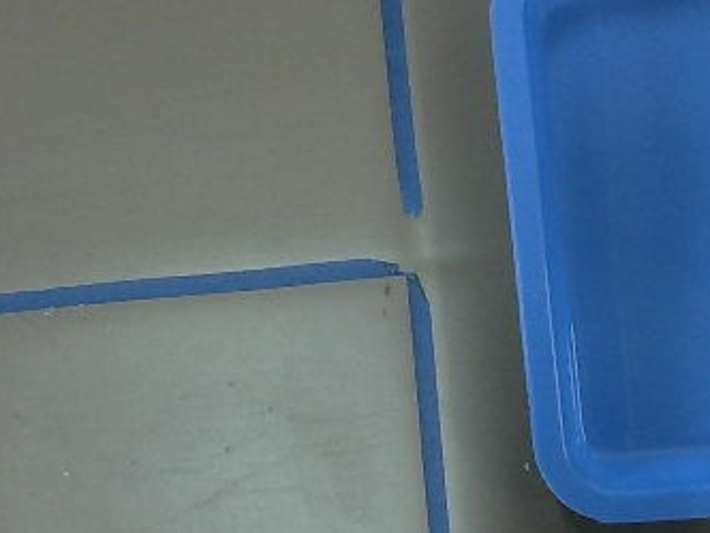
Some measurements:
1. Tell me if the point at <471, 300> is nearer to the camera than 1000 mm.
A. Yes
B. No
A
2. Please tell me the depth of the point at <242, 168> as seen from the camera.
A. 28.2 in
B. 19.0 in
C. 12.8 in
B
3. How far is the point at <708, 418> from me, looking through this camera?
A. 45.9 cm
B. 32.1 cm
A
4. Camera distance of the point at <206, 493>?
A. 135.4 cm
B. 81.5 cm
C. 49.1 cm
C
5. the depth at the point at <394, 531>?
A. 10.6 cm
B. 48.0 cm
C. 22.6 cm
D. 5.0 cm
B
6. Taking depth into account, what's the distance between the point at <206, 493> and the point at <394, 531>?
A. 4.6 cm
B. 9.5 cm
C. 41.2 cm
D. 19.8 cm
B
